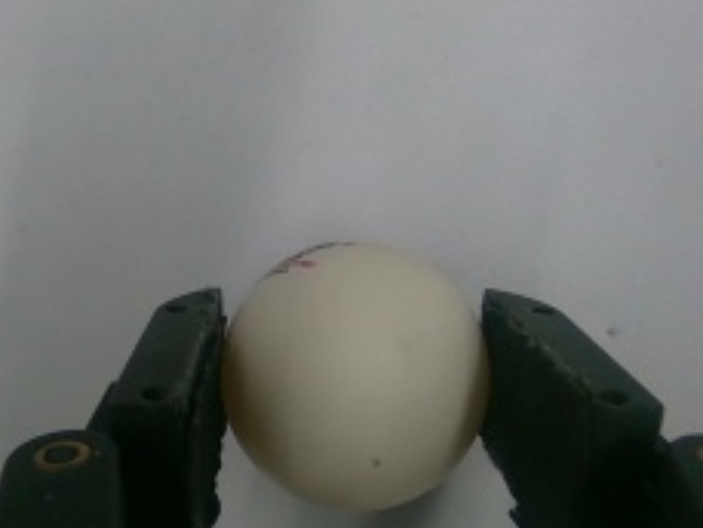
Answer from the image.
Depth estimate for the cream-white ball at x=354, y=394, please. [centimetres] Approx. 7.8 cm
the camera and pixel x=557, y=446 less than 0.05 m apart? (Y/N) N
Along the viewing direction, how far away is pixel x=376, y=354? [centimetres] Approx. 7.9 cm
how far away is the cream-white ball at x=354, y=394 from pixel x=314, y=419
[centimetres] Approx. 0.6 cm
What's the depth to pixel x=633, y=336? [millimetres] Approx. 126 mm
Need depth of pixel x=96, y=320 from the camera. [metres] Approx. 0.133 m
